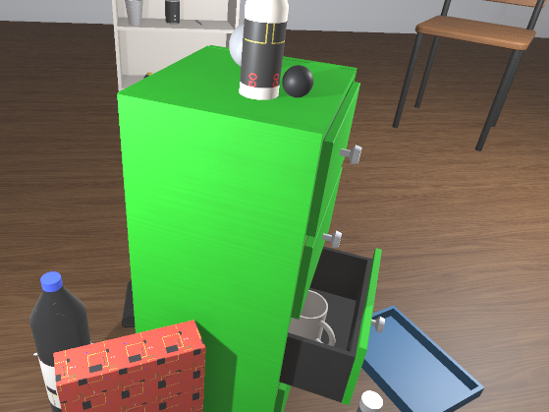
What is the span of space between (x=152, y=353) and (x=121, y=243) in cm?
69.5

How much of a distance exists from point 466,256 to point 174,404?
3.377 feet

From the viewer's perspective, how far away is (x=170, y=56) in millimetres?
2532

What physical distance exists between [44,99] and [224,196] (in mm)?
1934

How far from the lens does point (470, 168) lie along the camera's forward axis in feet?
6.412

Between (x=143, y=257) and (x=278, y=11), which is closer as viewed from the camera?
(x=278, y=11)

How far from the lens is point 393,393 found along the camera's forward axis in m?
0.936

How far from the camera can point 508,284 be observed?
1.321m

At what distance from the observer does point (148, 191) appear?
607 millimetres

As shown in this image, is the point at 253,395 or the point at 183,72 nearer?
the point at 183,72

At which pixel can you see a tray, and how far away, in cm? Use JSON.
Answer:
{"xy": [416, 371], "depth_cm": 101.6}

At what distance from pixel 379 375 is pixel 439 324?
0.271 meters

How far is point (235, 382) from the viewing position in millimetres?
753

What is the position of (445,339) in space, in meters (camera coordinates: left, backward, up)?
(-0.400, -1.111, -0.315)

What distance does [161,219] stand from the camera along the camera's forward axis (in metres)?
0.625

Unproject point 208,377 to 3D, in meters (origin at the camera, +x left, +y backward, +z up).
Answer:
(0.112, -0.766, -0.290)

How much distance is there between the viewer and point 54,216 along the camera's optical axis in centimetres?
134.3

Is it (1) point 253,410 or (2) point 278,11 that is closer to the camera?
(2) point 278,11

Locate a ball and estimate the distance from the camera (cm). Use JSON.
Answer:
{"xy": [298, 81], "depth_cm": 57.4}

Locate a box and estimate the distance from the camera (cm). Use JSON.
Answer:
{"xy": [135, 391], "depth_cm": 64.5}
